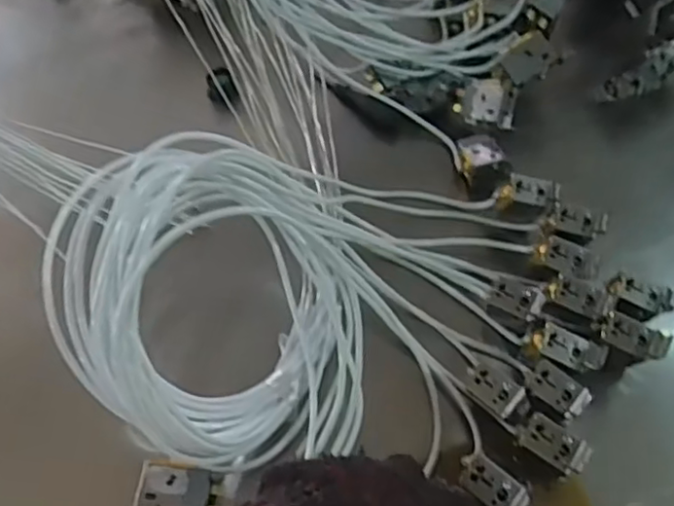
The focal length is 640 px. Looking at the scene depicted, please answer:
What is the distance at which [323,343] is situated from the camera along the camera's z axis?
46.0cm

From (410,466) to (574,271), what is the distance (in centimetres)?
19.2

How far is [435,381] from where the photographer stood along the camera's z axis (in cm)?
44.7

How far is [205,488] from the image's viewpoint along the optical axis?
403mm

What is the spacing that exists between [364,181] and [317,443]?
1.030ft

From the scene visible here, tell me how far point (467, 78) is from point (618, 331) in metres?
0.288

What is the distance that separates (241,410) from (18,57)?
1.776 ft

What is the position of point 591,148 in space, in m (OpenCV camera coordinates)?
(0.252, -0.103, 0.629)

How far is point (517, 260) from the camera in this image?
551 mm

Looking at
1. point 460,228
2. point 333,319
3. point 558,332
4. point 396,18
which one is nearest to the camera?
point 558,332

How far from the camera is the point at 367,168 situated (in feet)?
2.138

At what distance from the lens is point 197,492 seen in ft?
1.307

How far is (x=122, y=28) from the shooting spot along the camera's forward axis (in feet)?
2.536

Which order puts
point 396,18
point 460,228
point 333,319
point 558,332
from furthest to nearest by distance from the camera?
1. point 396,18
2. point 460,228
3. point 333,319
4. point 558,332

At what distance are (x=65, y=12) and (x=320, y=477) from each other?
2.265ft

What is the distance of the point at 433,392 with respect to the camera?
446 mm

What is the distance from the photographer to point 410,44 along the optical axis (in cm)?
60.6

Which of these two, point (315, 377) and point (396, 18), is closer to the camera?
point (315, 377)

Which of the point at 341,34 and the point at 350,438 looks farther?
the point at 341,34

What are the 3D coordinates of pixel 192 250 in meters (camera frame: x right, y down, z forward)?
(-0.125, -0.002, 0.547)

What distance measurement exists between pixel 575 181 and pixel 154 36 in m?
0.519

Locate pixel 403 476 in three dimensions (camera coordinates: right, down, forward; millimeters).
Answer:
(35, 120, 340)

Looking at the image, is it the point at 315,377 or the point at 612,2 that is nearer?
the point at 315,377
